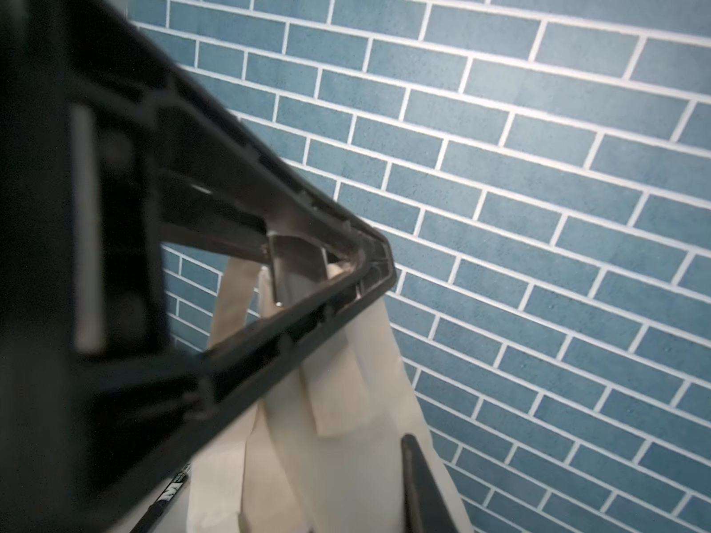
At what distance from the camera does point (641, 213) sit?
31.3cm

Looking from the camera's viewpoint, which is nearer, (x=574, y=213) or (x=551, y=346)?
(x=574, y=213)

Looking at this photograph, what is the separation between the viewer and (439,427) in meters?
0.443

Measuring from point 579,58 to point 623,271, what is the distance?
22.6 cm

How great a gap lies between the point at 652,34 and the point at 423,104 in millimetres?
232

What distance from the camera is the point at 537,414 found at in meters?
0.384

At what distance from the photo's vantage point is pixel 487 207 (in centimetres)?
36.5

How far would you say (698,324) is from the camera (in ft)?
0.993

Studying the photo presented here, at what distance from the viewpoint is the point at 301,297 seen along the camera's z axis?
7.5 centimetres

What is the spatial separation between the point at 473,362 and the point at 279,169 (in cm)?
41.0

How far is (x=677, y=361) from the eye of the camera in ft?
1.033

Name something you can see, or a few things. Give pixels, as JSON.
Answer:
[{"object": "metal buckle", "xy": [284, 268]}]

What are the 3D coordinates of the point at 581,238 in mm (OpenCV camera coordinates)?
(267, -31, 338)

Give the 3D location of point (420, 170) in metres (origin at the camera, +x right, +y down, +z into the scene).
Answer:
(0.087, -0.116, 0.390)

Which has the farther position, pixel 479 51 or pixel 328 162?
pixel 328 162

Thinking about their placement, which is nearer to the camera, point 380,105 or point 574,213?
point 574,213

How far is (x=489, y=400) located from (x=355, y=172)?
1.161 ft

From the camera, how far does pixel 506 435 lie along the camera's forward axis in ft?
1.331
